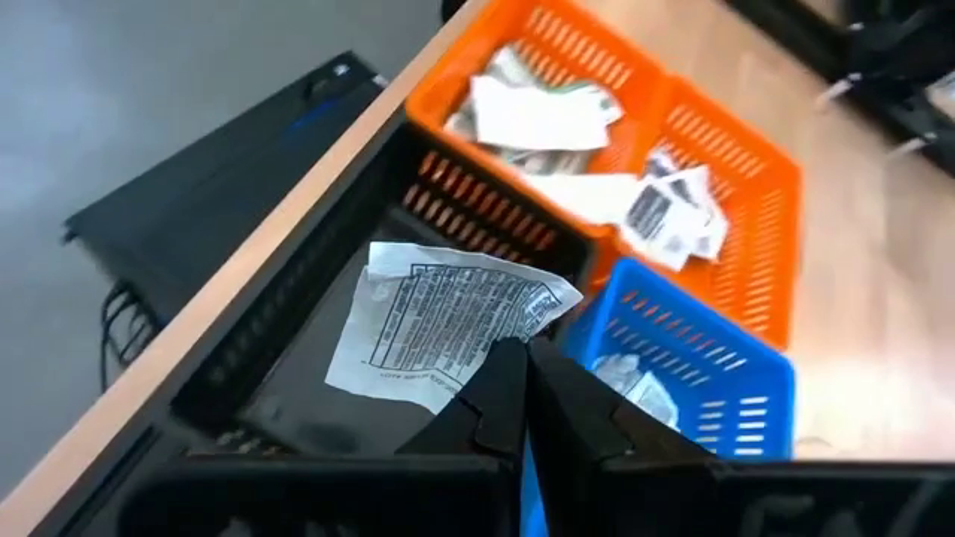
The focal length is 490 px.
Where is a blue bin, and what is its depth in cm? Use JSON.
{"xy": [727, 378], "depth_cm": 26.0}
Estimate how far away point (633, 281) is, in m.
0.232
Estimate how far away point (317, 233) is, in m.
0.184
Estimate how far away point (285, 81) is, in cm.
124.1
